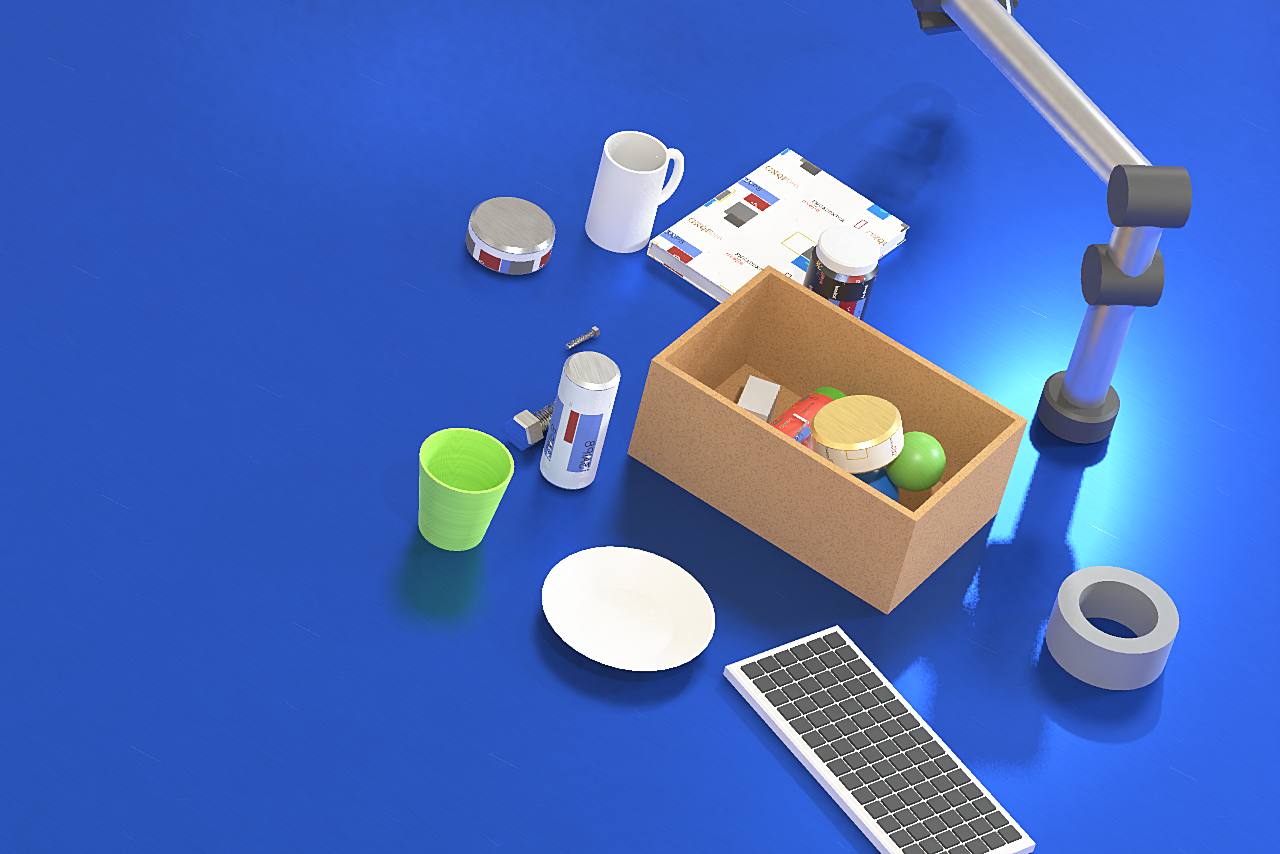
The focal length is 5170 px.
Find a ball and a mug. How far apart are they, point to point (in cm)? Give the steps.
Ball: at (917, 463), depth ≈ 480.9 cm
Mug: at (630, 190), depth ≈ 506.3 cm
Difference in the image plane ≈ 37.7 cm
Depth difference = 506.3 - 480.9 = 25.4 cm
Distance = √(difference in the image plane² + depth difference²) = √(37.7² + 25.4²) = 45.5 cm
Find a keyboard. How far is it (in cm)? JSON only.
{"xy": [873, 750], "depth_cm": 463.6}
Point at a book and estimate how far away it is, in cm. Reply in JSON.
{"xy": [768, 226], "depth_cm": 516.3}
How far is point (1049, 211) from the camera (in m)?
5.299
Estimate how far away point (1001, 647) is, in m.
4.795
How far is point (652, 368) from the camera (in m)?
4.822
